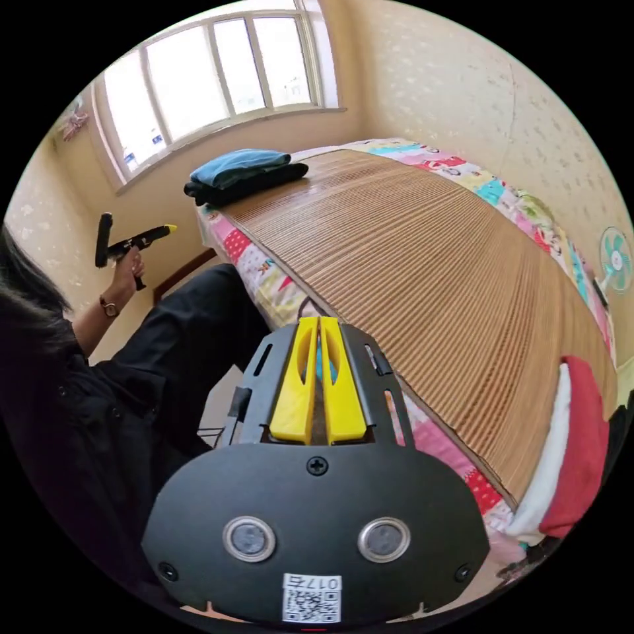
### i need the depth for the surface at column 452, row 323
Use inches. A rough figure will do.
9

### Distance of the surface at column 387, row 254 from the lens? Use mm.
301

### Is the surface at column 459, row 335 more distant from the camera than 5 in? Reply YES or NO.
YES

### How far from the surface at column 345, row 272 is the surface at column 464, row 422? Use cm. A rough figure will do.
28

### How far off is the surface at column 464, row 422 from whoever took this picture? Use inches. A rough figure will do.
7

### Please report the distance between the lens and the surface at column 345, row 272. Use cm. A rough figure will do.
29

